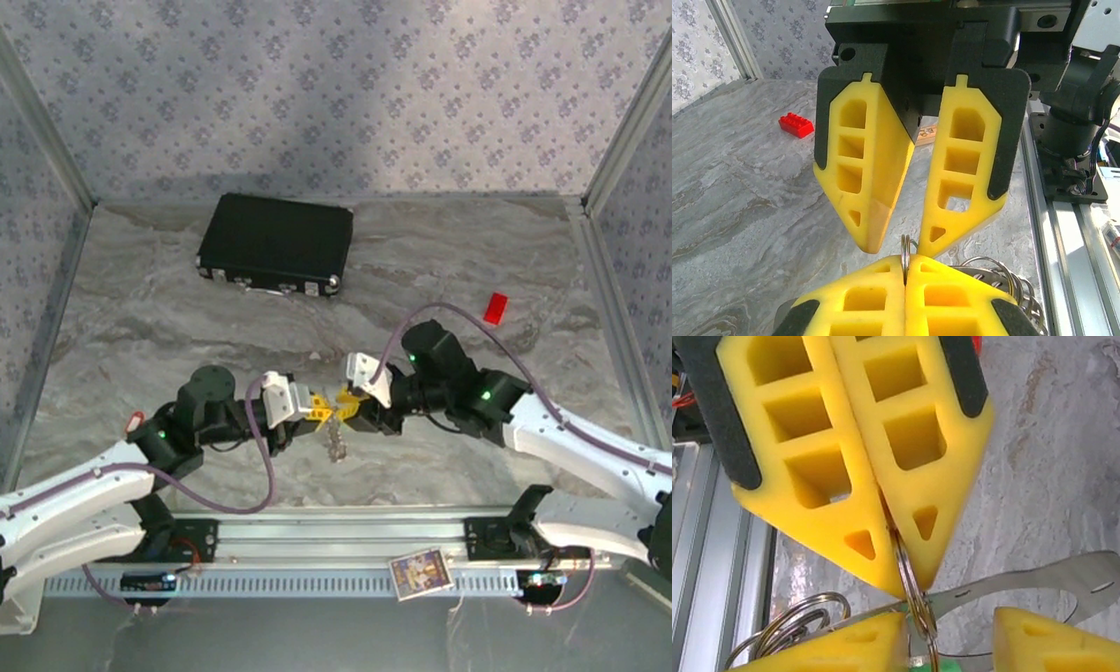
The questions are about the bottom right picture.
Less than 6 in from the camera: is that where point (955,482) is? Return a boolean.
True

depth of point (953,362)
Along the camera's viewing axis, point (953,362) is 3.3 in out.

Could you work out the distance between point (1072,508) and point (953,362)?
A straight line from point (1072,508) to point (953,362) would be 9.4 in long.

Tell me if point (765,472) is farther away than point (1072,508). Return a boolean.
False

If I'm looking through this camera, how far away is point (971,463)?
From where the picture was taken, point (971,463) is about 3.4 in away.

